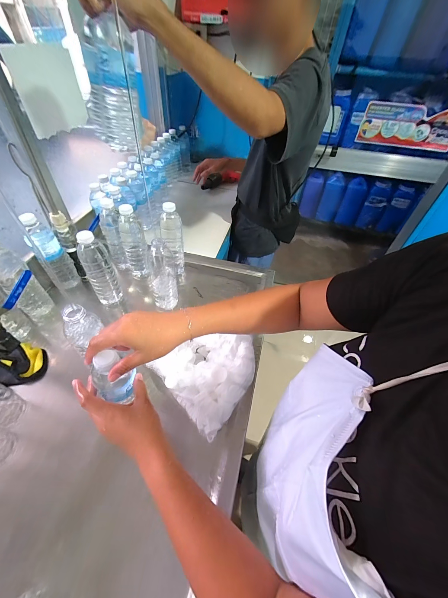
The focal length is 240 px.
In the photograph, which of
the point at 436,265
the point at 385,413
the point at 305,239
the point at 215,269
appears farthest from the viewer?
the point at 305,239

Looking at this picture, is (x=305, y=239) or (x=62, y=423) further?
(x=305, y=239)

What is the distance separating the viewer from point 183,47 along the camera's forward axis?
1.312 ft

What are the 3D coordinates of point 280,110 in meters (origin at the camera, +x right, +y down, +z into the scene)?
(0.111, -0.374, 0.481)

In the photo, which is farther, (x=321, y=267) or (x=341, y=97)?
(x=321, y=267)

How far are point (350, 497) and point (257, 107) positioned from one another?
583 millimetres

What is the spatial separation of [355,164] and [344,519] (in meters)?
1.442

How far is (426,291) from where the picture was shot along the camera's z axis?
224mm

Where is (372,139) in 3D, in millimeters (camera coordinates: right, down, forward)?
(687, -733, 1117)

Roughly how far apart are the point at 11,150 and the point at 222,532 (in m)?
0.866

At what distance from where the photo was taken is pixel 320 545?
180 millimetres

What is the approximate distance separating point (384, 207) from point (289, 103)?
6.925 feet

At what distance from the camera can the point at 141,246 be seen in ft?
2.177

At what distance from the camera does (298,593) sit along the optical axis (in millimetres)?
247

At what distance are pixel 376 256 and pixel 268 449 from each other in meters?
1.865

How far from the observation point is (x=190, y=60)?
40.9 centimetres

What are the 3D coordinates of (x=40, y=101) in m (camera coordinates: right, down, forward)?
(-0.446, -0.478, 0.587)

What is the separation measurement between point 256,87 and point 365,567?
0.631 m

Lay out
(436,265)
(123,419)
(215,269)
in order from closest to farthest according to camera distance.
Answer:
(436,265), (123,419), (215,269)

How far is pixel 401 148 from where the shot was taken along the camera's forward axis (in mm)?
1125

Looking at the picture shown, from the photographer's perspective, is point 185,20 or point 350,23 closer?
point 185,20

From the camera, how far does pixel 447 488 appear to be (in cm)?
14.8

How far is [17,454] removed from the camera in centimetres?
44.3
